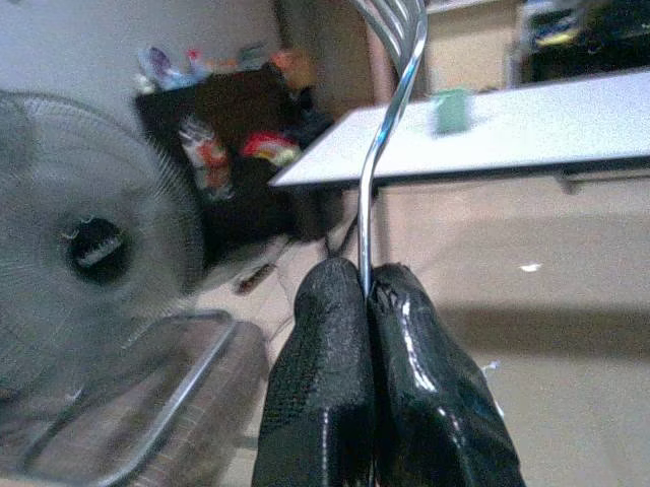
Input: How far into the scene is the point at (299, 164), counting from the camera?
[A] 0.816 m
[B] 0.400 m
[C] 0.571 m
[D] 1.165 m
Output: [A]
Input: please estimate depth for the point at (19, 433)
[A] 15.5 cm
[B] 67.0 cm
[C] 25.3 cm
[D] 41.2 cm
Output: [B]
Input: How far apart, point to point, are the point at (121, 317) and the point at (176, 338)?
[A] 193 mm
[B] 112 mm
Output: [A]
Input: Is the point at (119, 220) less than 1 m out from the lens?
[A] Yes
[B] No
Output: [A]
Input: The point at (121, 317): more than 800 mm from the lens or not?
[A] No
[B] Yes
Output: [A]
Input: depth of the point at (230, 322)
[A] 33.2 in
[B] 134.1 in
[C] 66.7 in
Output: [A]
